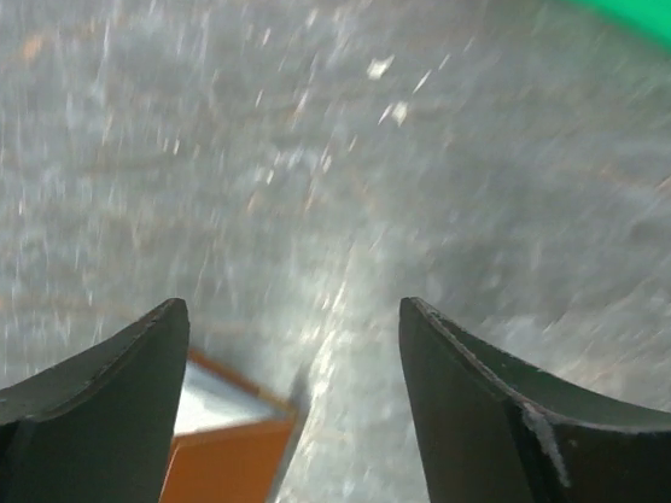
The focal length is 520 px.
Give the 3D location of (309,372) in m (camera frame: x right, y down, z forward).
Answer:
(-0.013, 0.060, 0.259)

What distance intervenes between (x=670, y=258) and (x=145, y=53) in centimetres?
28.1

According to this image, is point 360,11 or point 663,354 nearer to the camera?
point 663,354

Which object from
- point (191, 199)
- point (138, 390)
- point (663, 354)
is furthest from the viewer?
point (191, 199)

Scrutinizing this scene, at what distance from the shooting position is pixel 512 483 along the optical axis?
0.075 meters

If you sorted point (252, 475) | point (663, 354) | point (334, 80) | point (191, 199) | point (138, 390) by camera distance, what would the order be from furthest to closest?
point (191, 199)
point (334, 80)
point (252, 475)
point (663, 354)
point (138, 390)

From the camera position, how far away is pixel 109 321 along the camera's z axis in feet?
0.971

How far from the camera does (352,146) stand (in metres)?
0.256

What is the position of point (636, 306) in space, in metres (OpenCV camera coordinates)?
(0.122, 0.022, 0.219)

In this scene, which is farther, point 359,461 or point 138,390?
point 359,461

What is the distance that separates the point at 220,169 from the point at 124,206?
6.5 centimetres

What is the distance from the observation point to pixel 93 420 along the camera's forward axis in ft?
0.255

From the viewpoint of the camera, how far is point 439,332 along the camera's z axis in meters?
0.113

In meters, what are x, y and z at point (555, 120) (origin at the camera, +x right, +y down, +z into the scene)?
(0.094, -0.057, 0.230)

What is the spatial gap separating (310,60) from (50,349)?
23.1 centimetres

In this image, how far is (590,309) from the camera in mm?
224

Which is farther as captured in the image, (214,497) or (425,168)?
(425,168)

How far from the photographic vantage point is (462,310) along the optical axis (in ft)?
0.783

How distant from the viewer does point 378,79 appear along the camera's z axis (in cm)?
25.3

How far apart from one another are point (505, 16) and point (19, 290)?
31.6 cm

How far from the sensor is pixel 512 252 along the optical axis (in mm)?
234

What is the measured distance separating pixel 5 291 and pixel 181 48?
19.2 cm

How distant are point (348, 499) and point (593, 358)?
5.06 inches
